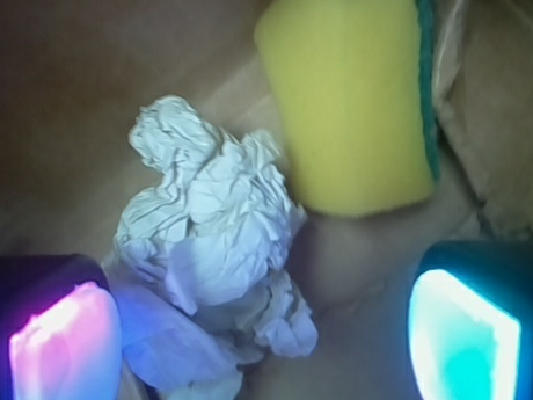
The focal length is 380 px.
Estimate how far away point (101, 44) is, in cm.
10.2
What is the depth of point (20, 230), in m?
0.12
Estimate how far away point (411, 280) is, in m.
0.10
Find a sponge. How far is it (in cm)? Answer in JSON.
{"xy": [344, 51], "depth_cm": 7.9}
